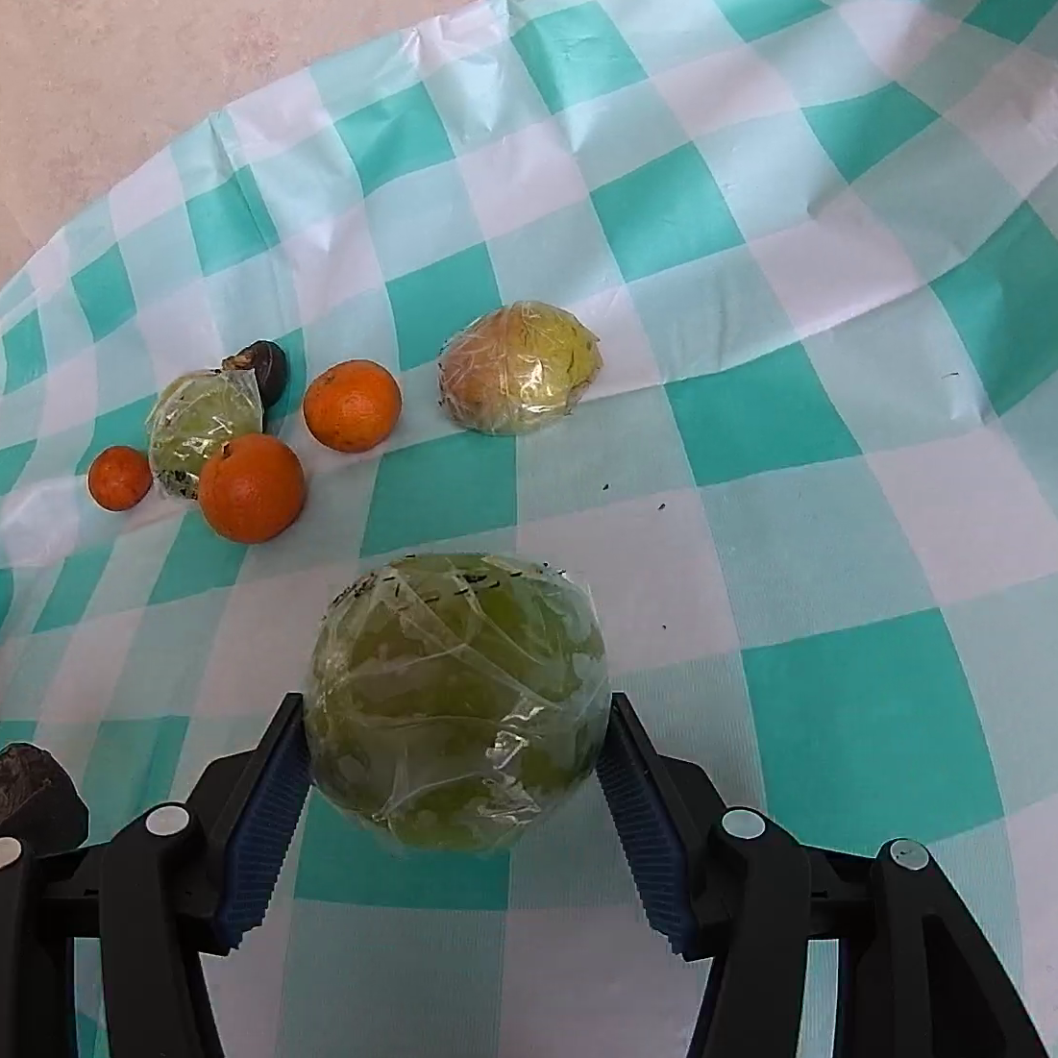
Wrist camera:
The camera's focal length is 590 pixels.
To slide the green fruit at column 458, row 701 until it touches the big orange at column 250, row 484, which way, left or right, must the green fruit at column 458, row 701 be pushed as seen in the image?
left
If the image is turned a quarter turn counterclockwise, does the big orange at column 250, row 484 end up lower or higher than the green fruit at column 458, row 701?
lower
Would the green fruit at column 458, row 701 lead if the big orange at column 250, row 484 and the green fruit at column 458, row 701 got reeled in toward the camera together?
yes
